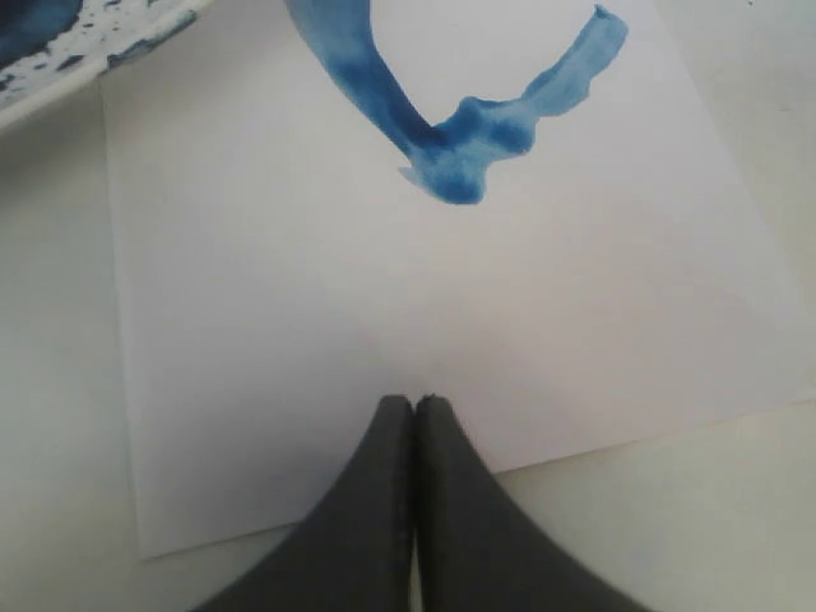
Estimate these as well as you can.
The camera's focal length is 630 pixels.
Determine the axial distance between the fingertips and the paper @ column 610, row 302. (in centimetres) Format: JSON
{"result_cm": 5.8}
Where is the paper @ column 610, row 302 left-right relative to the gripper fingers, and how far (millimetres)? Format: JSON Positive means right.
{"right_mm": 54}
